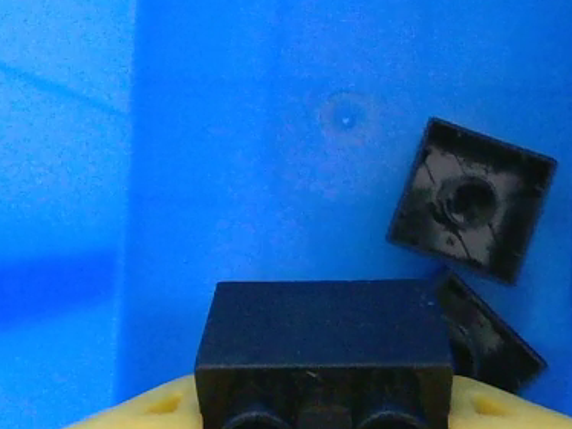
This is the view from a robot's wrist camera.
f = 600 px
depth to the black lego @ (323,423) (cm)	7.5
further back: the spot at pixel (188,207) or the spot at pixel (71,337)	spot at pixel (188,207)
measured depth of the spot at pixel (343,134) (cm)	16.7
camera range gap the spot at pixel (485,147) over the spot at pixel (291,365) (cm)	6.6
